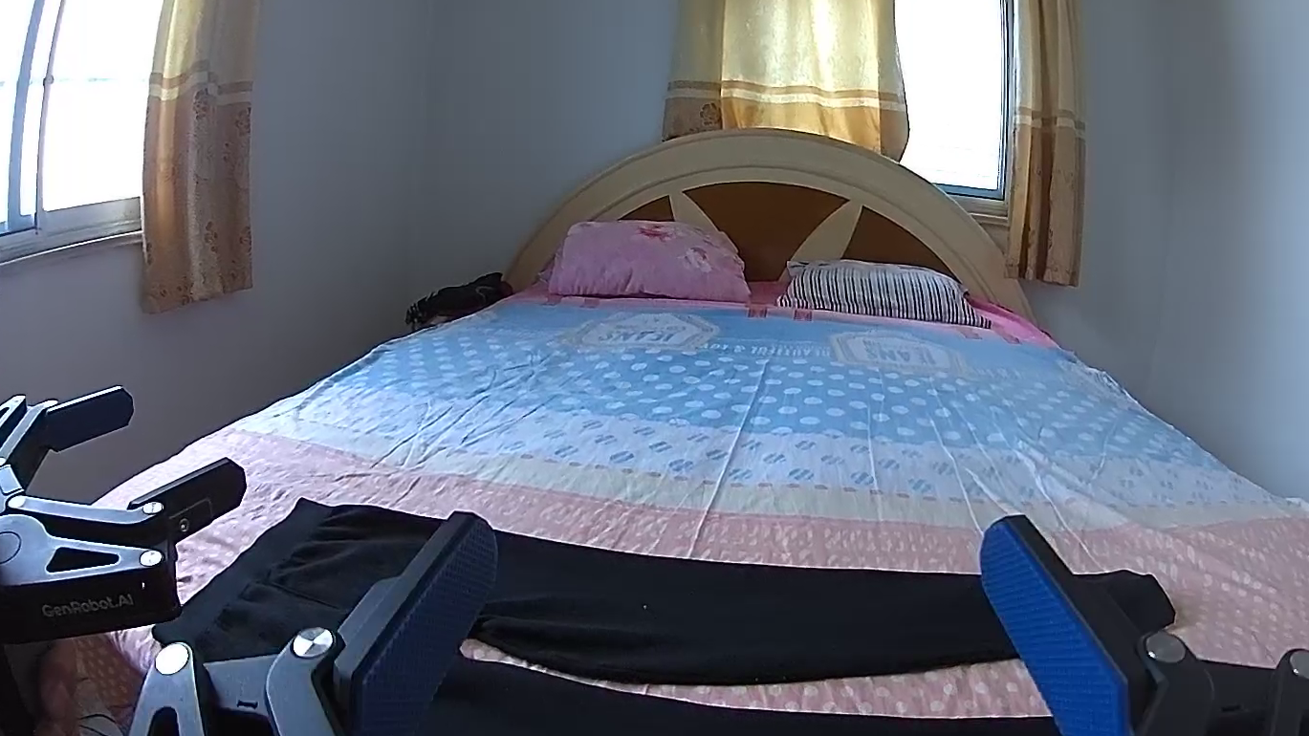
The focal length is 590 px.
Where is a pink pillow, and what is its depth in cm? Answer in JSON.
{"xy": [604, 257], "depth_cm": 164.5}
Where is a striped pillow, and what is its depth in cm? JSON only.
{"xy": [854, 288], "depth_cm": 171.0}
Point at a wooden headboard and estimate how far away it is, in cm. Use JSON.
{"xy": [785, 192], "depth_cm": 194.1}
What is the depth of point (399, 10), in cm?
169.8
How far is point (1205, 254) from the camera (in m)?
1.54
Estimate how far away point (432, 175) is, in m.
2.07
